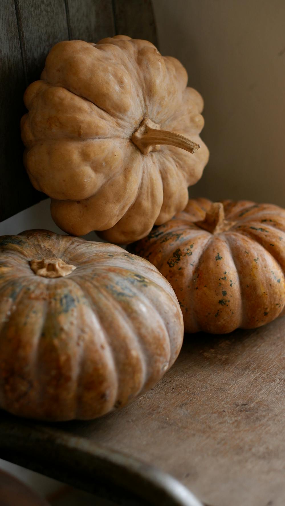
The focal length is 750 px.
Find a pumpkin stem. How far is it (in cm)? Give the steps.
Position in the image: (159, 137)
Edges: (133, 133), (200, 146)
Size in pixels = √((200 − 133)² + (146 − 133)²) = 68 px
Physical size ≈ 7.6 cm
Depth = focal length × physical size / size in pixels = 750 × 7.6 / 68 = 83.8 cm
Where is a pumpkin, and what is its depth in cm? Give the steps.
Position in the image: (112, 137)
Edges: (101, 40), (126, 242)
Size in pixels = √((126 − 101)² + (242 − 40)²) = 204 px
Physical size ≈ 22.6 cm
Depth = focal length × physical size / size in pixels = 750 × 22.6 / 204 = 83.1 cm
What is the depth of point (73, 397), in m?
0.69
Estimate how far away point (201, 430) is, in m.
0.74
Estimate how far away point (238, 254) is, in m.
0.88
